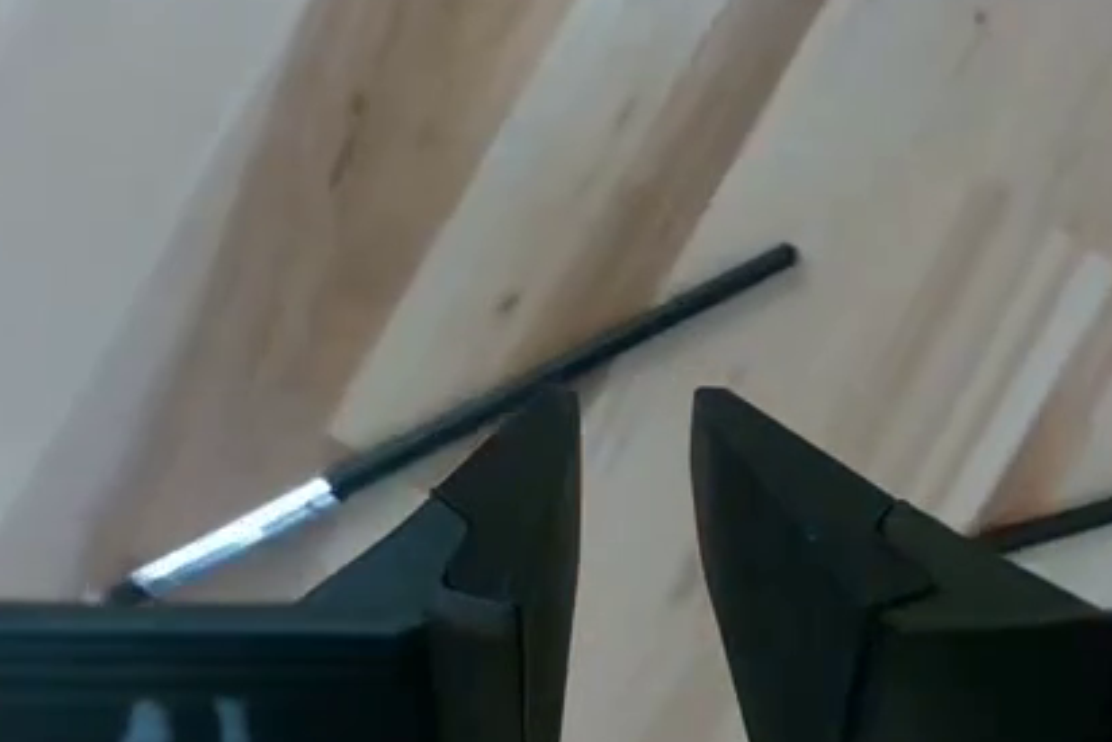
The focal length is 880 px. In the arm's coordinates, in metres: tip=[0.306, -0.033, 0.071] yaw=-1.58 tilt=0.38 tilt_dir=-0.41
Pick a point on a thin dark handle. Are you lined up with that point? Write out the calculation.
Thin dark handle: pixel (573, 365)
Where the gripper would land: (569, 374)
Gap right in the image ≈ 0.001 m
Gap up in the image ≈ 0.002 m
Image right, in the arm's axes = (cos(yaw), sin(yaw)) = (cos(-1.58), sin(-1.58)) = (-0.009, -1.000)
Image up, in the arm's axes = (-sin(yaw), cos(yaw)) = (1.000, -0.009)
Move = gap right × image right + gap up × image up = 0.001 × (-0.009, -1.000) + 0.002 × (1.000, -0.009) = (0.002, -0.001) m
Target = tip + move = (0.306, -0.033) + (0.002, -0.001) = (0.308, -0.034) m
Length of the move = √(0.002² + (-0.001)²) = 0.002 m
Lined up (within 0.02 m)? 0.002 < 0.02, so yes
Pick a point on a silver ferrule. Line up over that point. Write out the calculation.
Silver ferrule: pixel (290, 511)
Where the gripper would land: (569, 374)
Gap right in the image ≈ -0.055 m
Gap up in the image ≈ -0.026 m
Image right, in the arm's axes = (cos(yaw), sin(yaw)) = (cos(-1.58), sin(-1.58)) = (-0.009, -1.000)
Image up, in the arm's axes = (-sin(yaw), cos(yaw)) = (1.000, -0.009)
Move = gap right × image right + gap up × image up = -0.055 × (-0.009, -1.000) + (-0.026) × (1.000, -0.009) = (-0.026, 0.055) m
Target = tip + move = (0.306, -0.033) + (-0.026, 0.055) = (0.280, 0.022) m
Length of the move = √((-0.026)² + 0.055²) = 0.061 m
Lined up to begin with (within 0.02 m)? 0.061 ≥ 0.02, so no
